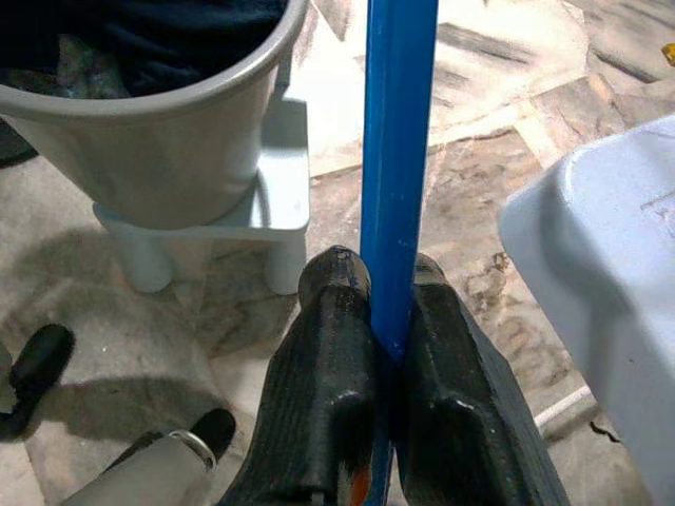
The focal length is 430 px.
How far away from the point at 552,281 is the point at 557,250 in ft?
0.043

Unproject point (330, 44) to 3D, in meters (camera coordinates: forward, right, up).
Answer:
(1.063, -0.010, 0.503)

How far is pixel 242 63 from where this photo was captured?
1.017 ft

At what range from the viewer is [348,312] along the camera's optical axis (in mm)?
69

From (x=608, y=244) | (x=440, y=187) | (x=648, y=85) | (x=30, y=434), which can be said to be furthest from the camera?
(x=648, y=85)

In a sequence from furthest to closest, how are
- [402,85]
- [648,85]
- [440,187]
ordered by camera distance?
[648,85]
[440,187]
[402,85]

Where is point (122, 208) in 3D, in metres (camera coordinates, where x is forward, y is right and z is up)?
(0.470, -0.232, 0.043)

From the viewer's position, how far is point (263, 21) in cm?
35.4

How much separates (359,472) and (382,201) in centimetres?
3.9

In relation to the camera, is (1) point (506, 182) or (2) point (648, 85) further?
(2) point (648, 85)

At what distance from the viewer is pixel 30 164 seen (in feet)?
2.743

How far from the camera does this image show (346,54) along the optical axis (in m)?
1.061

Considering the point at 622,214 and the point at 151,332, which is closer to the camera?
the point at 622,214

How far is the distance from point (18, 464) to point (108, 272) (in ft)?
1.057

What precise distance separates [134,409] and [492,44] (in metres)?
1.220

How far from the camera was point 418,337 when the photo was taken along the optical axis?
0.220 feet

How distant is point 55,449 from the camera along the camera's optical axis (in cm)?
68.4

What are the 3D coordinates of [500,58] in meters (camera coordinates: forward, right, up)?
(1.165, 0.451, 0.516)

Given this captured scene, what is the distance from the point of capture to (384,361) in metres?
0.069

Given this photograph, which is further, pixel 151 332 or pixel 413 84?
pixel 151 332

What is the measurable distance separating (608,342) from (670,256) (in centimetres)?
3.7

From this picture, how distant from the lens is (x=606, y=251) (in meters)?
0.145

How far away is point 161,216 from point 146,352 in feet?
1.172
